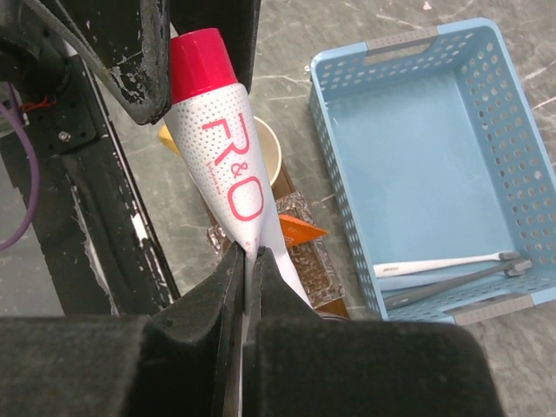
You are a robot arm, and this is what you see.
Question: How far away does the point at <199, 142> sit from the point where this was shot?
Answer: approx. 123 millimetres

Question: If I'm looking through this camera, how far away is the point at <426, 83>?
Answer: approx. 479 millimetres

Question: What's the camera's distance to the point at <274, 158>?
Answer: approx. 329 millimetres

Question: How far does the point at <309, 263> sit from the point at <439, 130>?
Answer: approx. 263 millimetres

